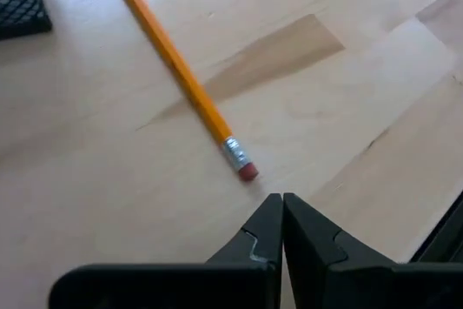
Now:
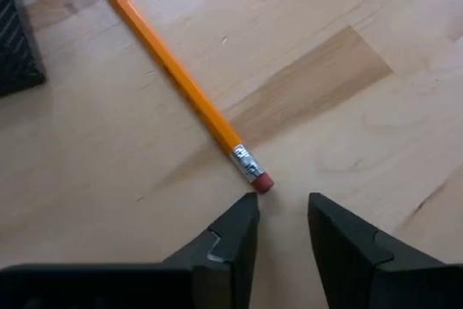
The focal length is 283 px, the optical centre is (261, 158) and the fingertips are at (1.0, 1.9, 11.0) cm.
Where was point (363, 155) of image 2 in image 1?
[323, 106]
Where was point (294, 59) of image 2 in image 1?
[268, 33]
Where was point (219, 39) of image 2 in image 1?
[204, 14]
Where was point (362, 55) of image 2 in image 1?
[322, 34]
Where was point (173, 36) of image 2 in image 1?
[164, 9]
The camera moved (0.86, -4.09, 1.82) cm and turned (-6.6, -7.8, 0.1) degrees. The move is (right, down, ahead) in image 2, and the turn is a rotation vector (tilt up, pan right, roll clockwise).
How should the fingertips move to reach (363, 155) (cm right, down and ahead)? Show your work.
Same point in image 1: (323, 106)
Lens distortion: small
Corrected for the turn = (323, 106) rotated by (6.6, 7.8, -0.1) degrees = (367, 68)
Shift in y = 68 − 155 = -87 px
Pixels from centre = 68 − 158 = -90 px
Depth = (focal length × move down − pixels from centre × move ahead) ÷ shift = (283 × (-4.09) − (-90) × 1.82) ÷ (-87) = (-1157.47 − (-163.8)) ÷ (-87) = -993.67 ÷ (-87) = 11.4 cm
Right of the camera = (x − centre x) × depth ÷ focal length = (363 − 261) × 11.4 ÷ 283 = 4.1 cm
Down from the camera = (y − centre y) × depth ÷ focal length = (155 − 158) × 11.4 ÷ 283 = -0.1 cm
Offset = (right, down, depth) − fingertips = (4.1, -0.1, 11.4) − (1.0, 1.9, 11.0) = (3.1, -2.0, 0.4) cm
If I closed now, would that point be between the fingertips? maybe
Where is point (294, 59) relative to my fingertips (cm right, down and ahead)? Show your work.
Same point in image 1: (268, 33)
Lens distortion: small
Corrected for the turn = (268, 33) rotated by (6.6, 7.8, -0.1) degrees = (308, -10)
Shift in y = -10 − 59 = -69 px
Pixels from centre = -10 − 158 = -168 px
Depth = (focal length × move down − pixels from centre × move ahead) ÷ shift = (283 × (-4.09) − (-168) × 1.82) ÷ (-69) = (-1157.47 − (-305.76)) ÷ (-69) = -851.71 ÷ (-69) = 12.3 cm
Right of the camera = (x − centre x) × depth ÷ focal length = (294 − 261) × 12.3 ÷ 283 = 1.4 cm
Down from the camera = (y − centre y) × depth ÷ focal length = (59 − 158) × 12.3 ÷ 283 = -4.3 cm
Offset = (right, down, depth) − fingertips = (1.4, -4.3, 12.3) − (1.0, 1.9, 11.0) = (0.4, -6.2, 1.3) cm
If I closed now, would that point be between the fingertips? no
